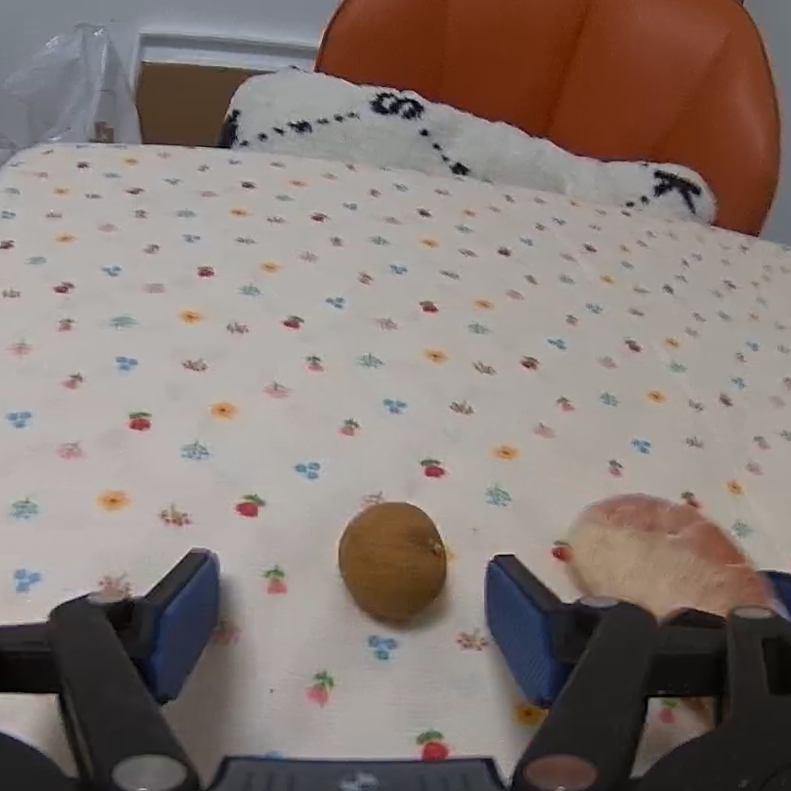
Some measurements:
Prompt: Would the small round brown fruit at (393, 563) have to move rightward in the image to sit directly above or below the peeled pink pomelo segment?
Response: yes

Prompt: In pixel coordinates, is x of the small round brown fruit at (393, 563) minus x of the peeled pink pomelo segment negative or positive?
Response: negative

